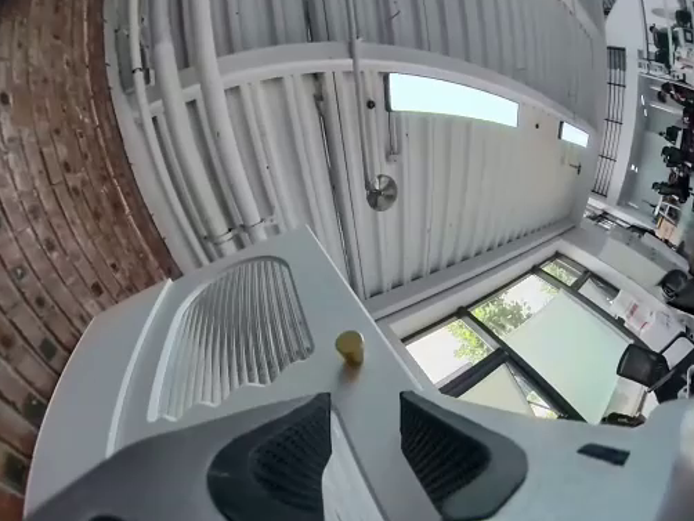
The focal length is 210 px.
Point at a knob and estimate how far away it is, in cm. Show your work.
Pixel: (350, 347)
Edges: (343, 333), (362, 362)
Apparent span = sqrt((362 - 343)^2 + (362 - 333)^2) = 35 px
Actual span: about 2.4 cm
Depth = focal length * actual span / apparent span = 210 * 2.4 / 35 = 14.4 cm
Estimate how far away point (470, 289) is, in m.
2.237
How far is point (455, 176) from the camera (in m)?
1.667
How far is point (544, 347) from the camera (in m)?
1.844
